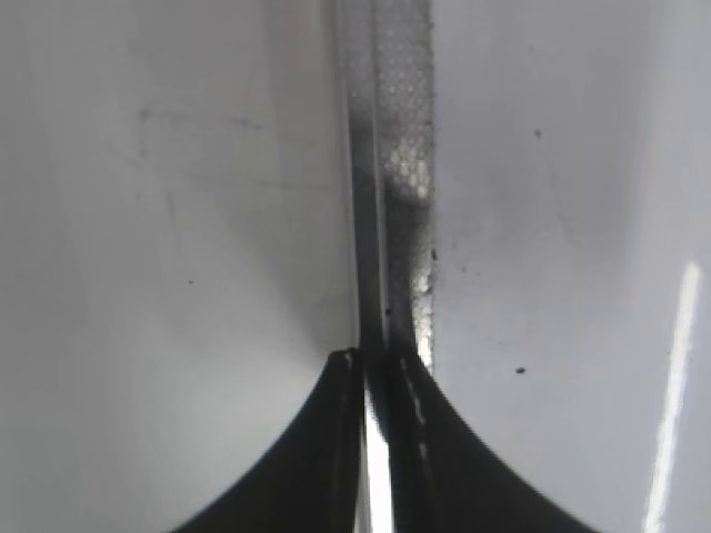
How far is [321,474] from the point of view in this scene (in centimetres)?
7.4

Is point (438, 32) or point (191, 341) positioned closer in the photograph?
point (438, 32)

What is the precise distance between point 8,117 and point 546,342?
0.116m

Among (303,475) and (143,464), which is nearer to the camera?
(303,475)

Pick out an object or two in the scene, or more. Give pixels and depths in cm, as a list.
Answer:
- frame strip [394,167]: 10.2 cm

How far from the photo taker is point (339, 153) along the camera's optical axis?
103 millimetres

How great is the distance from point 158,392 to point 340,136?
0.234 feet

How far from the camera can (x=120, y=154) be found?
0.106m

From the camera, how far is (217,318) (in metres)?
0.118

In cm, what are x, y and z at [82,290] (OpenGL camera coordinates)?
(-5.7, -0.9, -11.5)

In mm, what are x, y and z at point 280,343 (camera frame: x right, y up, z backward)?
(-17, -21, -121)

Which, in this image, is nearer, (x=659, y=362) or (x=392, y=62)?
(x=392, y=62)

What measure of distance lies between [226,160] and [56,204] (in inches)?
1.38

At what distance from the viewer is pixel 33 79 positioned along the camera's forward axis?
0.332 feet

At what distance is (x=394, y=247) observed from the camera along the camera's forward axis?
0.108 metres

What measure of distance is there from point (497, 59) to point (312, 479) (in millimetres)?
75

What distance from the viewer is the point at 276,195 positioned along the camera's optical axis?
107 mm

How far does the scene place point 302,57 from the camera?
3.84 inches
